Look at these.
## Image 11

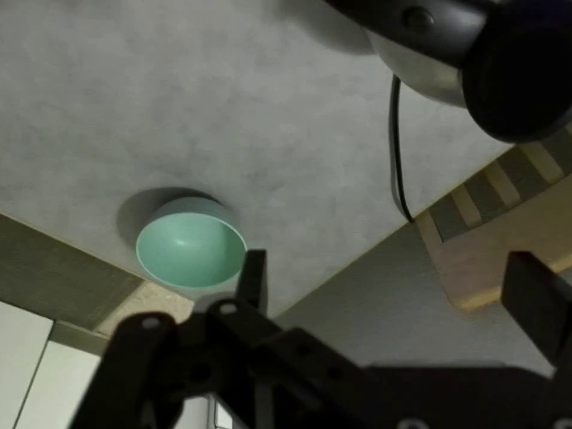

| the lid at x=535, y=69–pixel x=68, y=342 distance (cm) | 220.3 |
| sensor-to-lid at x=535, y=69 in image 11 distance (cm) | 24.4 |
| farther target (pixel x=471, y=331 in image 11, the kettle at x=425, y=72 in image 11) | pixel x=471, y=331 in image 11 |
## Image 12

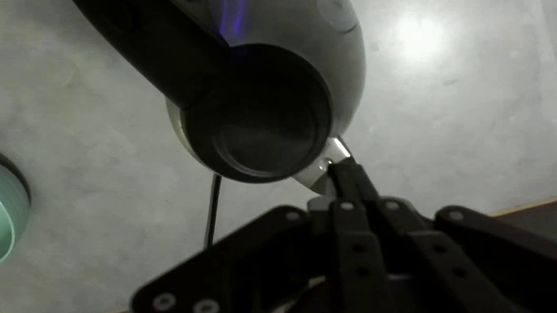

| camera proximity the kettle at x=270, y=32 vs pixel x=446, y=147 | kettle at x=270, y=32 |
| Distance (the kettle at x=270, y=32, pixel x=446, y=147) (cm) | 31.5 |
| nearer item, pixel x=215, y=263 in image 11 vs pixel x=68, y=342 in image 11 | pixel x=215, y=263 in image 11 |
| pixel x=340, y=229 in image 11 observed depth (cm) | 69.1 |
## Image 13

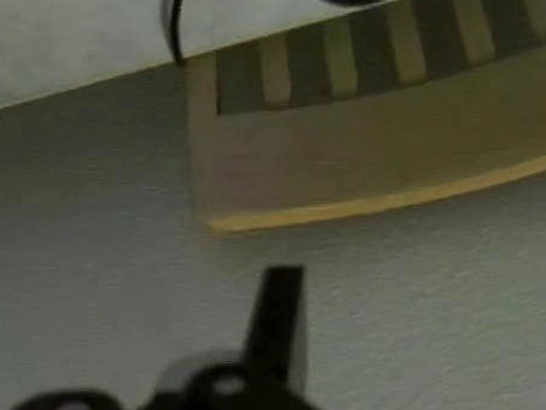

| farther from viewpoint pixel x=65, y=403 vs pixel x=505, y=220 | pixel x=505, y=220 |
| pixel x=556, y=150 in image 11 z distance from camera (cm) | 57.1 |
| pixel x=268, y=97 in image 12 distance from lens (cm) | 17.9 |
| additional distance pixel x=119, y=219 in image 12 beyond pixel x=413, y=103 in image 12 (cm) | 11.1 |
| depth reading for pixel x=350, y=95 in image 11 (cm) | 53.8 |
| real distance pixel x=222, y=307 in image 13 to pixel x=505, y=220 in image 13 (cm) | 24.4 |
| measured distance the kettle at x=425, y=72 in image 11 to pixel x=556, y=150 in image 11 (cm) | 36.0 |
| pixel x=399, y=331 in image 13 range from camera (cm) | 67.4 |
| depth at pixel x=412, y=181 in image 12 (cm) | 45.6 |
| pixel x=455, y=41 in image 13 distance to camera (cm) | 72.5 |
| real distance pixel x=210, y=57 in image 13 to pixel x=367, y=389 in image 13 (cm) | 32.9 |
